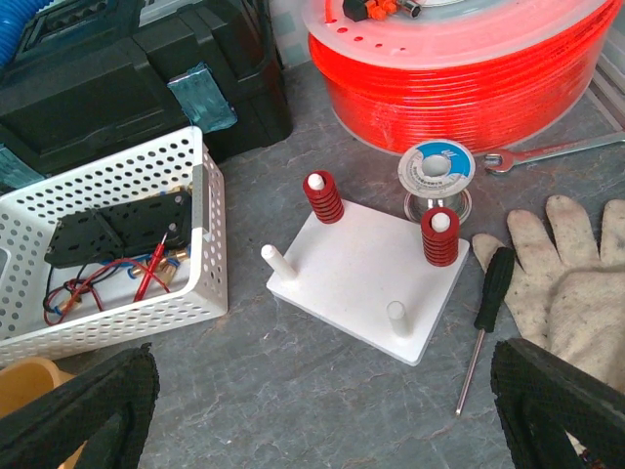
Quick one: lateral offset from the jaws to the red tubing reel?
right: 0.116 metres
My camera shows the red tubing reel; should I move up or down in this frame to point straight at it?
up
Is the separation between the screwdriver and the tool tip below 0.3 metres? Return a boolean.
true
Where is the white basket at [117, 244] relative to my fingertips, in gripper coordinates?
left: 0.227 metres / down: 0.135 metres / forward: 0.306 metres
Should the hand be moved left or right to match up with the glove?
right
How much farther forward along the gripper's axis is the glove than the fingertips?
around 0.199 metres
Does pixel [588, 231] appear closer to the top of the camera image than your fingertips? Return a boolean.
true
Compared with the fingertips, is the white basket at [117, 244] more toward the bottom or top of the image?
top
